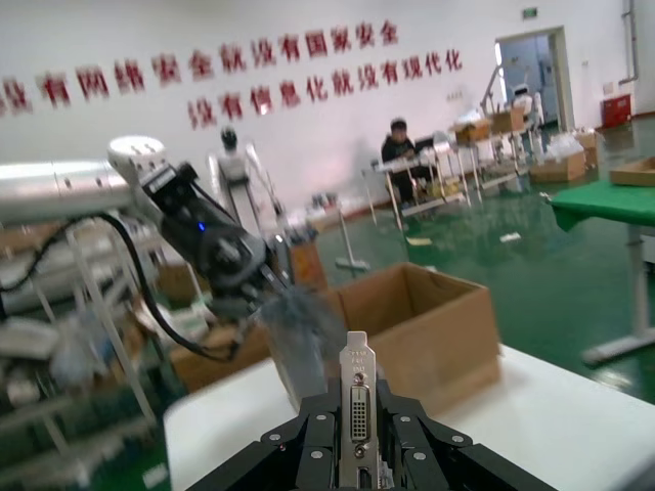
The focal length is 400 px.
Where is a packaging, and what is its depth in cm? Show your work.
Location: (508, 122)
Edge pixels: (491, 122), (523, 119)
Size in the image = sqrt((523 - 491)^2 + (122 - 119)^2) = 32 px
Real size ≈ 36.1 cm
Distance = focal length * real size / size in the image = 400 * 36.1 / 32 = 451.2 cm
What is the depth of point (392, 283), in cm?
83.6
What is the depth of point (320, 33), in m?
4.883
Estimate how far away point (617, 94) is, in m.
6.142
